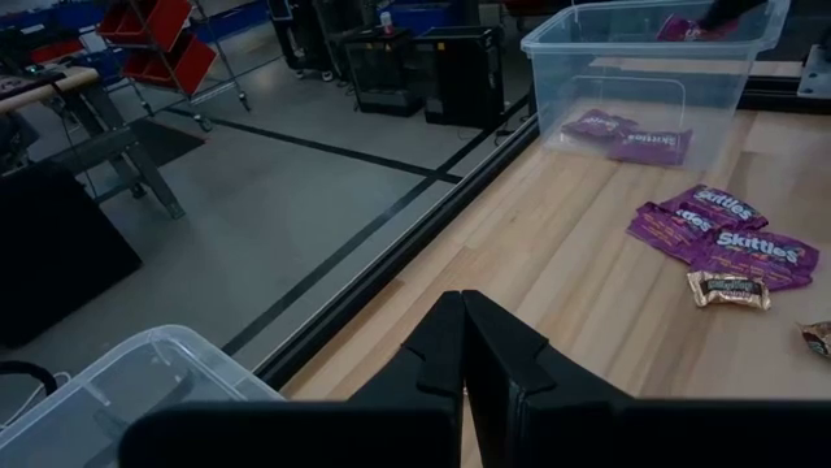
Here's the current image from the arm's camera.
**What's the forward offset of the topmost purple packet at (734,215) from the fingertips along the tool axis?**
approx. 29.1 centimeters

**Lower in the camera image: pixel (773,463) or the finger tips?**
pixel (773,463)

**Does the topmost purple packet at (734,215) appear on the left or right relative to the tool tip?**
right

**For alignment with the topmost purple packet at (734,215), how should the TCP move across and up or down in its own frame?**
right: 29.5 centimeters and down: 6.2 centimeters

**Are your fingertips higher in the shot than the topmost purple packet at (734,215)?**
no

